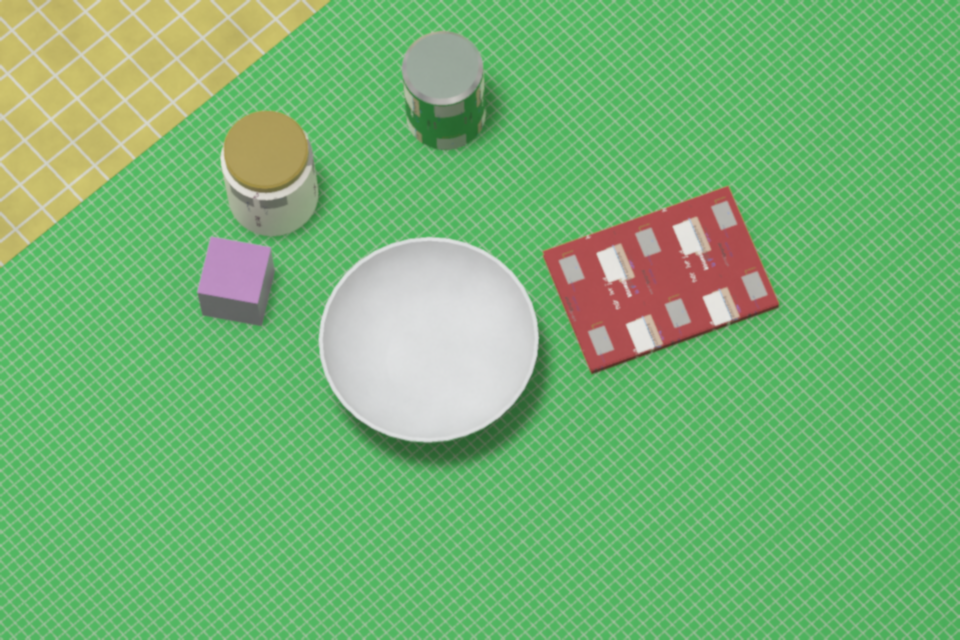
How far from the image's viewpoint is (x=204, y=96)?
480.7 centimetres

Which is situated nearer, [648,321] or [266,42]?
[648,321]

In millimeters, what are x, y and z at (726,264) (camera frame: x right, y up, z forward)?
(226, 51, 3969)

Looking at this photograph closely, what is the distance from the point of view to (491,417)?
12.754ft

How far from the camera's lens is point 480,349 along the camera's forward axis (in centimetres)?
395.0

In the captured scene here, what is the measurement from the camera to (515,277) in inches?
154.24

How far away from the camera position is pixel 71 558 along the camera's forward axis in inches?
153.10

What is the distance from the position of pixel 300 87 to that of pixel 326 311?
25.8 centimetres

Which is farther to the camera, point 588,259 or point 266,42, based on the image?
point 266,42

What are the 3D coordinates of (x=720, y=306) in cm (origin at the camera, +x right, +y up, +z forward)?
(22.0, 1.2, 395.4)

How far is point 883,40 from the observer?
159.90 inches

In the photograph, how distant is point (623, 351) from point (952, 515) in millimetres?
333

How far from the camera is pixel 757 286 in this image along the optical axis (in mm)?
3960

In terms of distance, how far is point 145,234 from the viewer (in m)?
4.005

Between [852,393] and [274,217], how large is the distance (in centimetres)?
55.1

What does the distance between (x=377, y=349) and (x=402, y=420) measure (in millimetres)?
77
